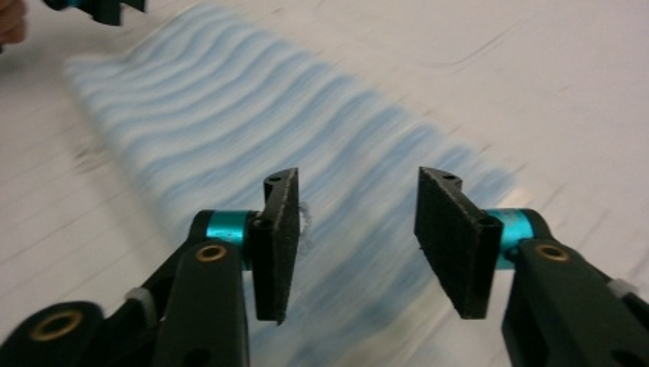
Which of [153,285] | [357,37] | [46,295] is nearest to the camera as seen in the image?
[153,285]

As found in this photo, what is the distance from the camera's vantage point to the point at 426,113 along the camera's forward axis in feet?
0.63

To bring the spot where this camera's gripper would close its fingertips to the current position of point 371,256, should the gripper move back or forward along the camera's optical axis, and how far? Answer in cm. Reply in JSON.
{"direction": "forward", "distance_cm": 3.1}

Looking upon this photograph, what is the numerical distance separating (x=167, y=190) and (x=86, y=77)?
0.491 ft

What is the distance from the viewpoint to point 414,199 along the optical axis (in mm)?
158

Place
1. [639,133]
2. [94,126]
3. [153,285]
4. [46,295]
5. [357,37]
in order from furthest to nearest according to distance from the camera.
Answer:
[357,37], [94,126], [639,133], [46,295], [153,285]

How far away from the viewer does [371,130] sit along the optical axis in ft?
0.62

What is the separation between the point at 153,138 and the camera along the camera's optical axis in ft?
0.66

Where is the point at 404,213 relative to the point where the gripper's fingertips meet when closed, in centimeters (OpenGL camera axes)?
(2.9, -0.7, -4.2)

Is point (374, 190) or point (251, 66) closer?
point (374, 190)

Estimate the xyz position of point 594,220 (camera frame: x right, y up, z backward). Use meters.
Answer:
(0.118, -0.017, -0.144)

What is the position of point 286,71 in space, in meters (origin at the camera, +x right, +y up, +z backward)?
(-0.026, 0.078, -0.231)

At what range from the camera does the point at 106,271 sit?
0.15 meters

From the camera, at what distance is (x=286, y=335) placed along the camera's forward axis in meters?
0.13

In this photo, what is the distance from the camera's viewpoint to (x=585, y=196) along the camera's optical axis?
15.1cm

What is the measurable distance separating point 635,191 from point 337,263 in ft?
0.46

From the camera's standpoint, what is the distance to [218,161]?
0.607ft

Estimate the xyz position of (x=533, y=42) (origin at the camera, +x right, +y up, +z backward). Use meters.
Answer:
(0.143, 0.096, -0.225)

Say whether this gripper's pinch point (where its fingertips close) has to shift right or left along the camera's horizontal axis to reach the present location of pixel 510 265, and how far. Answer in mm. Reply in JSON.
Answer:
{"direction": "right", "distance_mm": 34}

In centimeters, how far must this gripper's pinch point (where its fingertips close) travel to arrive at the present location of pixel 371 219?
4.5

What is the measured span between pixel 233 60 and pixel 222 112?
0.189 ft

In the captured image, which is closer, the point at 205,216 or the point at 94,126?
the point at 205,216

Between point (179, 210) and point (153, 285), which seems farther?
point (179, 210)

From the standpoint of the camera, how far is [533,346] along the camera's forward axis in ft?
0.20

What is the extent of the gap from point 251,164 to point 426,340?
119 mm

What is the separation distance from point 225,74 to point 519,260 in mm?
221

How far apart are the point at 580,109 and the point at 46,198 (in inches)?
11.76
